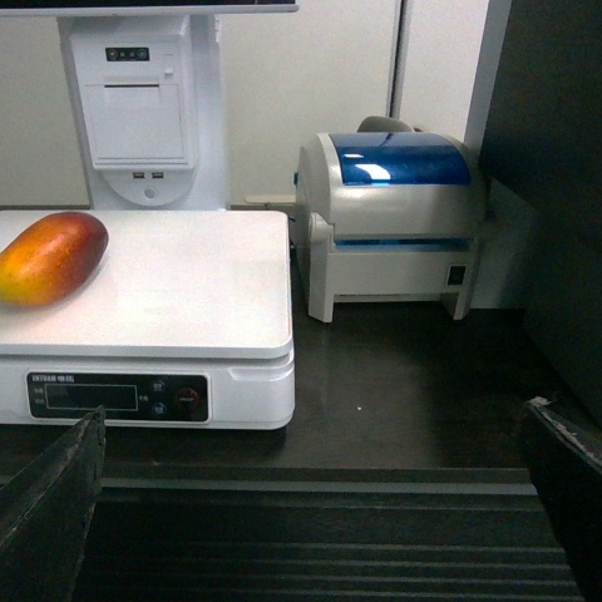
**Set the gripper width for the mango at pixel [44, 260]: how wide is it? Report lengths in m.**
0.06 m or so.

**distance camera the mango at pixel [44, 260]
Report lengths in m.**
0.38 m.

